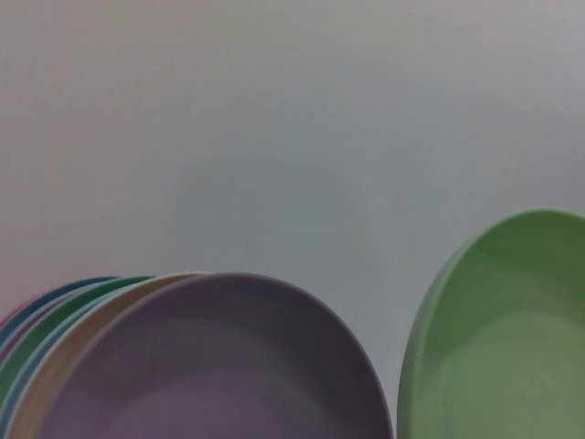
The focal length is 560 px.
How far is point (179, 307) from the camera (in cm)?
27.9
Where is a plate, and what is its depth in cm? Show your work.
Position in the image: (218, 356)
Endpoints: (79, 356), (366, 356)
Apparent size = 366 - 79 = 287 px
Physical size ≈ 15.4 cm
Distance from the camera = focal length × physical size / apparent size = 560 × 15.4 / 287 = 30.0 cm
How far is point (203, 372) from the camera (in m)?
0.297
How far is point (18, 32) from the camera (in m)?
0.434
